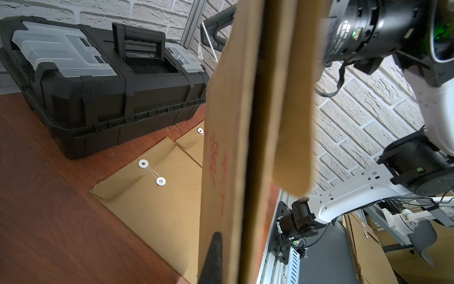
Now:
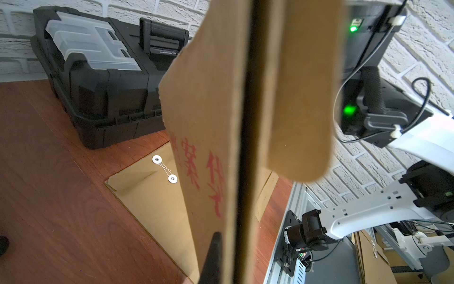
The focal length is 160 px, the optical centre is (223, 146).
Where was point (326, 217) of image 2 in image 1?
[314, 203]
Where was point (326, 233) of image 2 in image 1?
[315, 219]
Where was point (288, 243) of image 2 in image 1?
[281, 232]
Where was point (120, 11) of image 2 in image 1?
[94, 18]
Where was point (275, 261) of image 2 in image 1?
[269, 252]
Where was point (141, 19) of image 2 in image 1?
[113, 24]
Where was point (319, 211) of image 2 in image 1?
[307, 199]
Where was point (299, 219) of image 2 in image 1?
[290, 208]
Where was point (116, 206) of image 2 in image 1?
[104, 214]
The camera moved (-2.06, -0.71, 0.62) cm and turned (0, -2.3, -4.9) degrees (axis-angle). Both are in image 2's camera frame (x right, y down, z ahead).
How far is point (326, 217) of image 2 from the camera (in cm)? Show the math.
Match in image 1: (314, 203)
Lens distortion: small
With the camera's turn undone = (314, 203) rotated by (0, 2.3, 4.9) degrees = (317, 212)
Shift in x = 317 - 326 = -9 px, too small to triangulate
Depth ≈ 42.7 cm
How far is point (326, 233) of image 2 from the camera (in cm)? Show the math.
Match in image 1: (315, 219)
Lens distortion: small, but non-square pixels can throw off triangulation
Depth ≈ 41.9 cm
